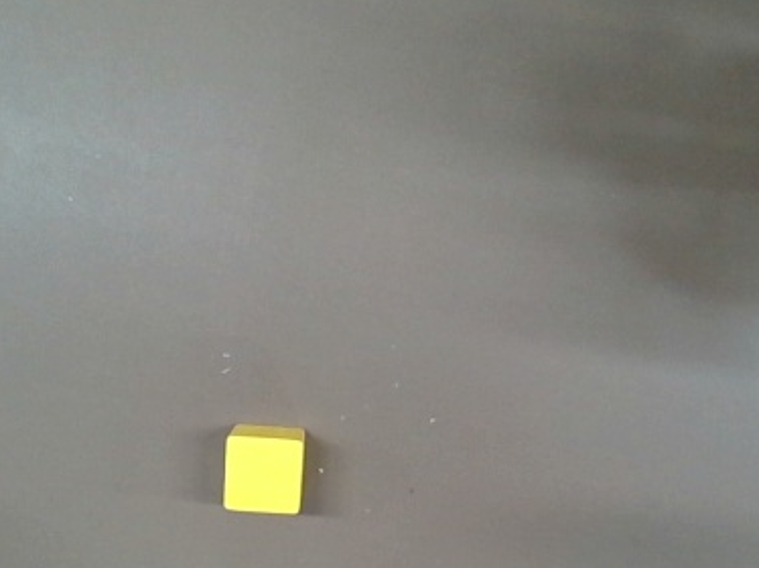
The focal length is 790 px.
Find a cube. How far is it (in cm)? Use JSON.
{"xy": [264, 455], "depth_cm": 50.7}
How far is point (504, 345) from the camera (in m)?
0.544
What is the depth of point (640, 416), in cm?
55.0
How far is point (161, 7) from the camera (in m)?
0.517
